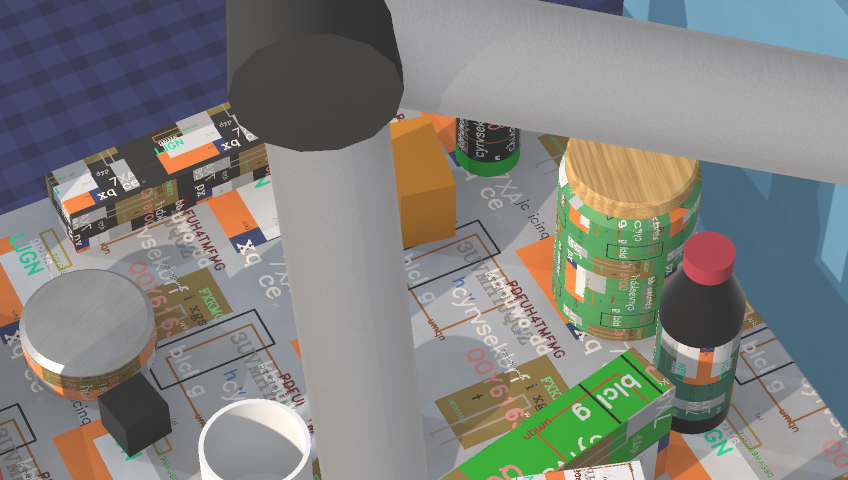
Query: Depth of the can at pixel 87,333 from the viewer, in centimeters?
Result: around 159 centimetres
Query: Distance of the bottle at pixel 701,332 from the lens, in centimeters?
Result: around 150 centimetres
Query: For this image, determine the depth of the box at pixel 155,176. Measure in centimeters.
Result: around 167 centimetres
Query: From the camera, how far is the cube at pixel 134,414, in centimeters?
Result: around 156 centimetres
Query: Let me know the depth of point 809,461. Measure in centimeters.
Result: around 157 centimetres
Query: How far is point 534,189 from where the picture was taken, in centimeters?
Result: around 171 centimetres
